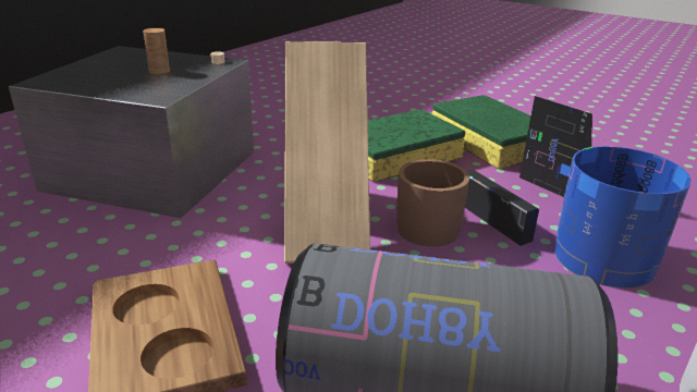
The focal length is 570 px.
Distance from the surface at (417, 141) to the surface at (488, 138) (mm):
61
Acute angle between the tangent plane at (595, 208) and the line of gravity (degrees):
1
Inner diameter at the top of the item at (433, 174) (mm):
38
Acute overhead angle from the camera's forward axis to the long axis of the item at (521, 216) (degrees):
30
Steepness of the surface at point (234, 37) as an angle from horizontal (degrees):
90
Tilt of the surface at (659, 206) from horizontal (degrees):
90
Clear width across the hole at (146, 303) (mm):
32
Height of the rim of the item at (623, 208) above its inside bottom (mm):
58
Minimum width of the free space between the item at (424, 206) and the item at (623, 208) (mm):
56
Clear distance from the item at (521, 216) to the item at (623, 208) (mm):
12
